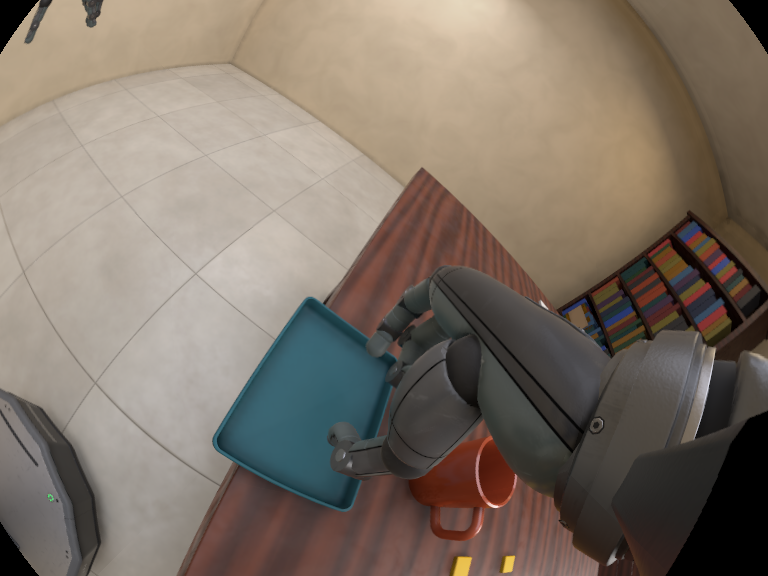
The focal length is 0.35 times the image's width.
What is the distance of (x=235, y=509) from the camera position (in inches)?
5.51

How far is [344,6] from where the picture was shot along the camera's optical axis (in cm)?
151.3

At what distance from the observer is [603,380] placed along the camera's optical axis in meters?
0.048

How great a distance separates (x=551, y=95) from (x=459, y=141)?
0.999 m

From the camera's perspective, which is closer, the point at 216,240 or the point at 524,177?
the point at 216,240

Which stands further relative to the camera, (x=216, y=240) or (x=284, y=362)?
(x=216, y=240)

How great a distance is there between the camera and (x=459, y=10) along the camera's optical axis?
4.460 feet

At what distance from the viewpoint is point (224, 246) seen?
106.5cm

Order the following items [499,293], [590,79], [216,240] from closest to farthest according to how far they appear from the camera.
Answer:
[499,293], [216,240], [590,79]

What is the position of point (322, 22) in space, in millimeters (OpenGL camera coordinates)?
(-587, 2536, -1651)

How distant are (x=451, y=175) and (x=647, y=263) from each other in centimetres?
217.6

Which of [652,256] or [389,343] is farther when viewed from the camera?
[652,256]

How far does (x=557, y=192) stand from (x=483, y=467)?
8.873 ft

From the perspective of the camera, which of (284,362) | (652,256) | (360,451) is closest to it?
(360,451)

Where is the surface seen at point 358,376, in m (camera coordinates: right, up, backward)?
(-0.028, -0.096, -0.283)

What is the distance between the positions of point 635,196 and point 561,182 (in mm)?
918

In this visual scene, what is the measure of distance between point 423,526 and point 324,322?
26.4 centimetres

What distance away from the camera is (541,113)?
175.2 centimetres

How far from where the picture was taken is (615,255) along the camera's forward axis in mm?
2256

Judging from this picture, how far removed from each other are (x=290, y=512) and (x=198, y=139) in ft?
6.258

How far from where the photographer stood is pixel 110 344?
1.855 ft

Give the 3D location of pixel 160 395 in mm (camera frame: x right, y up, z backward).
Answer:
(-727, -350, -621)

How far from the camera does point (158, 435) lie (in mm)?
549
